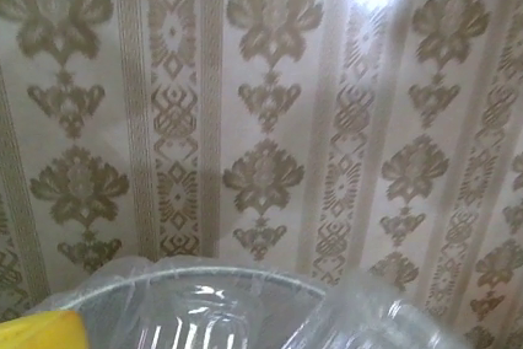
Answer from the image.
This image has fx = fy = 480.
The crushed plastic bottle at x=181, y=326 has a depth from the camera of 33 cm.
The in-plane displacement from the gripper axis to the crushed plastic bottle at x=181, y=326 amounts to 10 cm left and 18 cm down.
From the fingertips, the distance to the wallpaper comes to 33 cm.
